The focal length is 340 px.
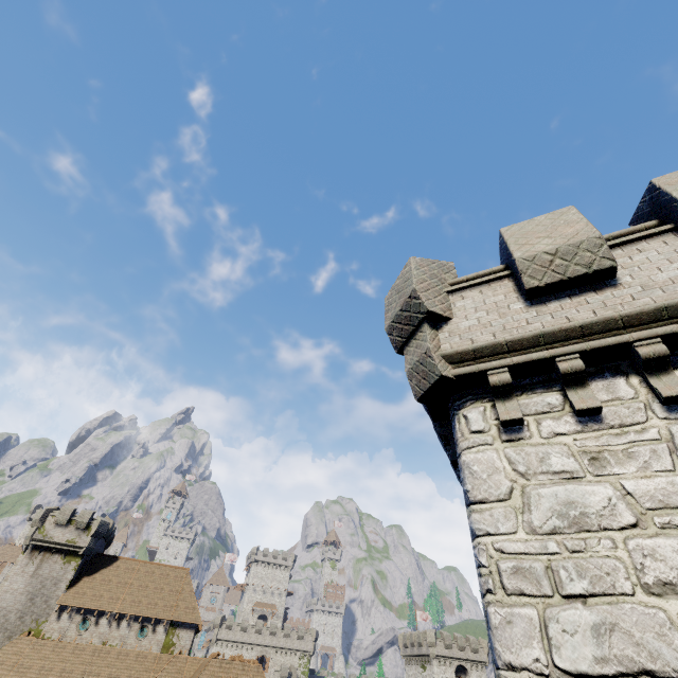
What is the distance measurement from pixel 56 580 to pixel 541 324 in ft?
180

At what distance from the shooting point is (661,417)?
4461 mm

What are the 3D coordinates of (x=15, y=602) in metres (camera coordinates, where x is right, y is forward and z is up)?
(-34.25, 35.88, -27.86)

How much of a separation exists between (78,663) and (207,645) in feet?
161

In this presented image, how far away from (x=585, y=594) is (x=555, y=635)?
1.73ft

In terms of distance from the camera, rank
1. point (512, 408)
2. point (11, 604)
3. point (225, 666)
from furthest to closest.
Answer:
point (11, 604)
point (225, 666)
point (512, 408)

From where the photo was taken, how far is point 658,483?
4.02 m

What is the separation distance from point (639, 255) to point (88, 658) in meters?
52.9

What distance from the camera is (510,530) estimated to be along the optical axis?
14.2 feet

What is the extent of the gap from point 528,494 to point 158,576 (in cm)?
5373

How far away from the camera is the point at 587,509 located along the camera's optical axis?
4.14 metres

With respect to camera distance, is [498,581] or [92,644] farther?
[92,644]

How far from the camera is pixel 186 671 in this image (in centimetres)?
3347

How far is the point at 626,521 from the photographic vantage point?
154 inches

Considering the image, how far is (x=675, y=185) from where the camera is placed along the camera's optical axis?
579 cm

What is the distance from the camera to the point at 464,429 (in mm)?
5555

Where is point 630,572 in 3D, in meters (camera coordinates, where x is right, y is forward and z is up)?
(3.12, 3.63, -2.50)

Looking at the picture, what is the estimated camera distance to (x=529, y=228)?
21.8 ft

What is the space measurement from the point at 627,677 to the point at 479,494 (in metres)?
2.03

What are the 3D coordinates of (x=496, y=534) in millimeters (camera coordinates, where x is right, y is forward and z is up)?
(2025, 4363, -2516)

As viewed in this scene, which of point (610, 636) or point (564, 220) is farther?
point (564, 220)

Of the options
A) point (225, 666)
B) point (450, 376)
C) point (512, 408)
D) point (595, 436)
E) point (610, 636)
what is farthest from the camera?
point (225, 666)

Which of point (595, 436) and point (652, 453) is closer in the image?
point (652, 453)
